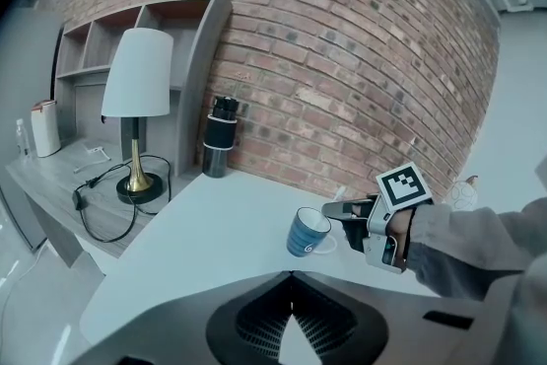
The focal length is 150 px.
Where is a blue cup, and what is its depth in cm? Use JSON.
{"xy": [309, 231], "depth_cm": 26.3}
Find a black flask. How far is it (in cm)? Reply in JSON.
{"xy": [217, 136], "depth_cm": 37.9}
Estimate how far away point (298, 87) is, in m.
0.420
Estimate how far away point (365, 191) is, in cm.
65.2
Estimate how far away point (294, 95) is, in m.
0.434
